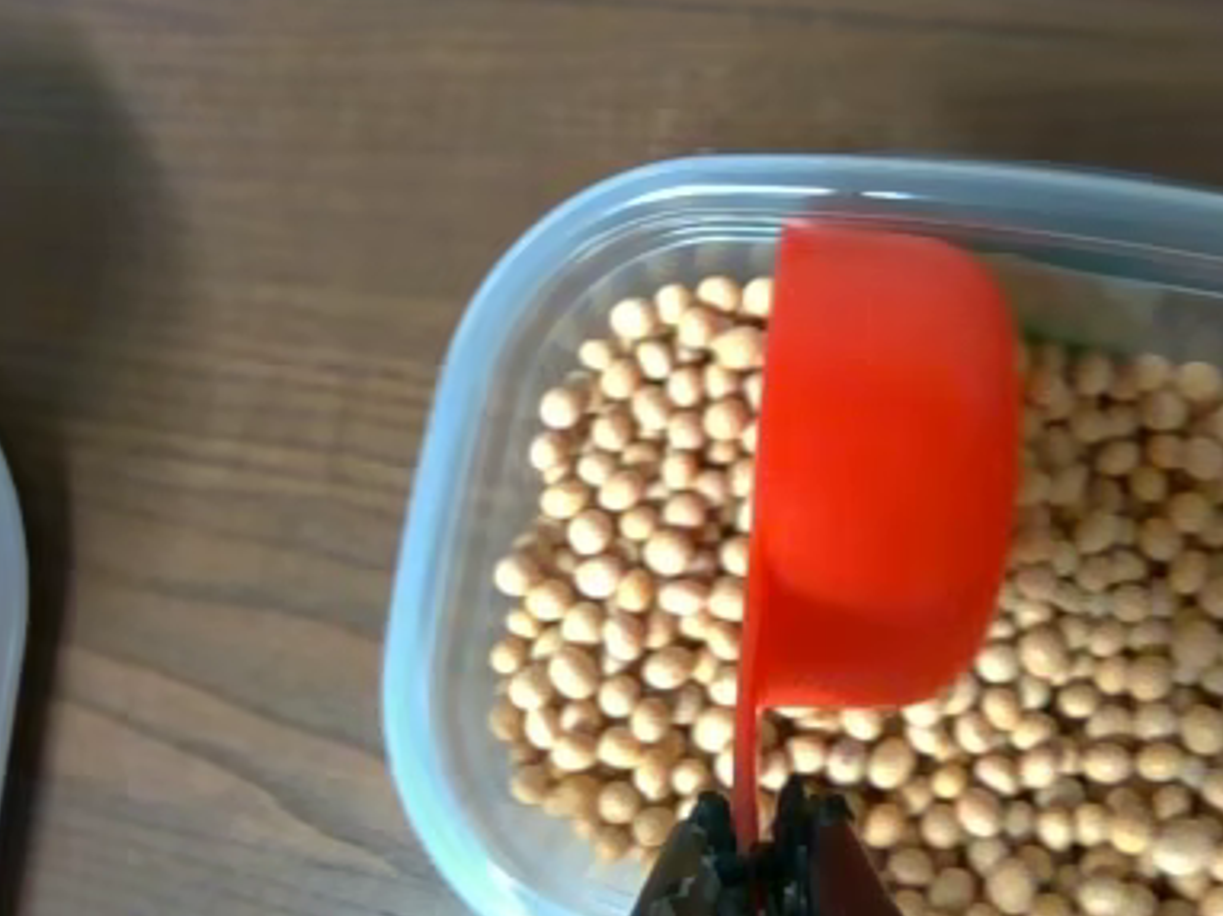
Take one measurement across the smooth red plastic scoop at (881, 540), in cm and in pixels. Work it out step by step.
True size ~ 2.8 cm
Edges: (753, 530), (1005, 551)
Size in pixels = sqrt((1005 - 753)**2 + (551 - 530)**2) = 253 px
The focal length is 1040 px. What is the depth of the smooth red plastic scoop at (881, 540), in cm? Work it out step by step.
Depth = focal length * true size / size in pixels = 1040 * 2.8 / 253 = 11.5 cm
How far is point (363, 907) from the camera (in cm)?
22.8
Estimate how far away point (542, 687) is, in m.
0.156
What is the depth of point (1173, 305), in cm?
14.0
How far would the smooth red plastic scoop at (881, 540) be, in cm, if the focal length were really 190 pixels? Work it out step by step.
Depth = focal length * true size / size in pixels = 190 * 2.8 / 253 = 2.1 cm
